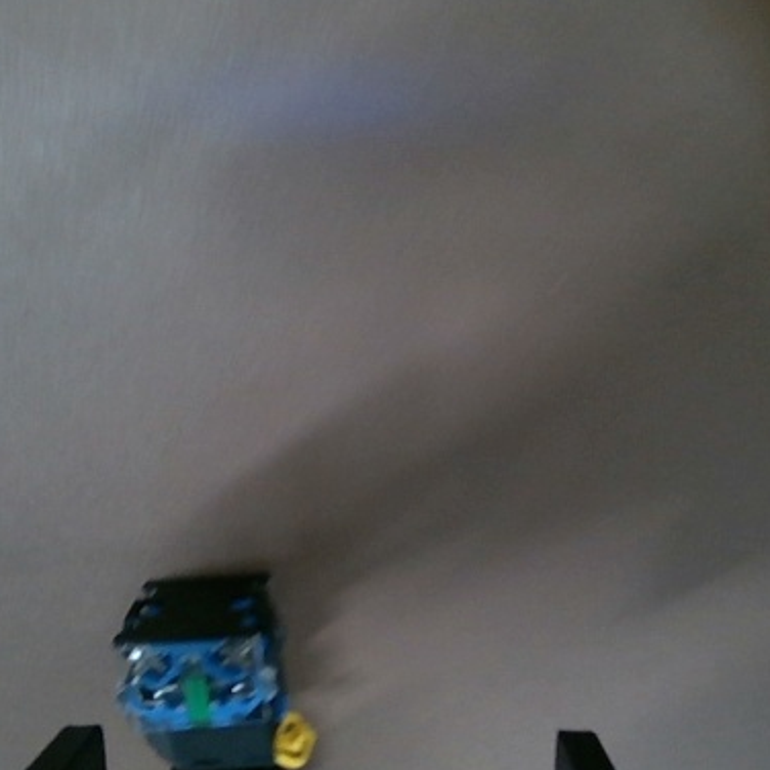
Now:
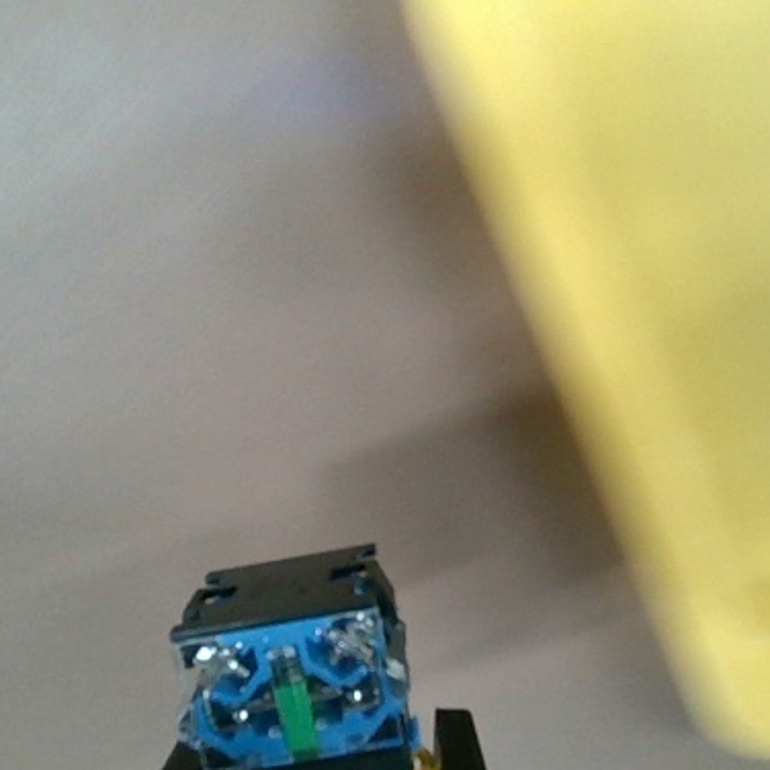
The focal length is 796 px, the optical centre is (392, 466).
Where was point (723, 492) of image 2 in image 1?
out of view
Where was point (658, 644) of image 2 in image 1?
out of view
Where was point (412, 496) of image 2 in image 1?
[664, 247]
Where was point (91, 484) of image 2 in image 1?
[259, 302]
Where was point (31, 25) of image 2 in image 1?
out of view
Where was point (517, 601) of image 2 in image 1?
out of view
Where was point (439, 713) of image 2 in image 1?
on the gripper
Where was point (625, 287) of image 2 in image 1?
out of view
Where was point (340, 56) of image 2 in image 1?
out of view
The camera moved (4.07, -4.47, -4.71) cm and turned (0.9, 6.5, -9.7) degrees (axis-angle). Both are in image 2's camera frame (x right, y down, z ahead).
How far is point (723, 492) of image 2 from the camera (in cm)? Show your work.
Match in image 1: out of view, so can't triangulate
Depth by eye ~ 22.9 cm
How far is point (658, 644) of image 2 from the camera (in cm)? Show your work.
Match in image 1: out of view, so can't triangulate
Depth by eye ~ 25.0 cm
